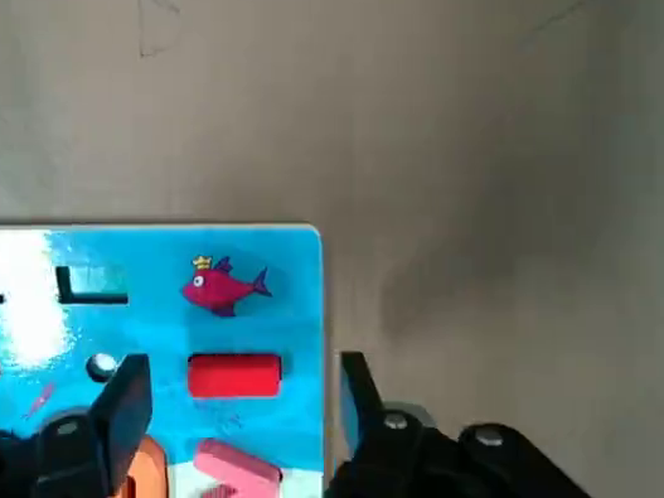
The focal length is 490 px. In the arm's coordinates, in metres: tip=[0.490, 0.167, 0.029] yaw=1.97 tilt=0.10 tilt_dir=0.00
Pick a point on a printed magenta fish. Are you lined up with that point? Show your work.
Printed magenta fish: at (226, 283)
Where the gripper would land: (253, 338)
Offset right in the image: about -0.009 m
Offset up in the image: about 0.020 m
Image right, in the arm's axes = (cos(yaw), sin(yaw)) = (cos(1.97), sin(1.97)) = (-0.389, 0.921)
Image up, in the arm's axes = (-sin(yaw), cos(yaw)) = (-0.921, -0.389)
Move = offset right * image right + offset up * image up = -0.009 * (-0.389, 0.921) + 0.020 * (-0.921, -0.389) = (-0.015, -0.016) m
Target = tip + move = (0.490, 0.167) + (-0.015, -0.016) = (0.475, 0.151) m
Length of the move = sqrt((-0.015)^2 + (-0.016)^2) = 0.022 m
Lined up (within 0.02 m)? 0.022 >= 0.02, so no
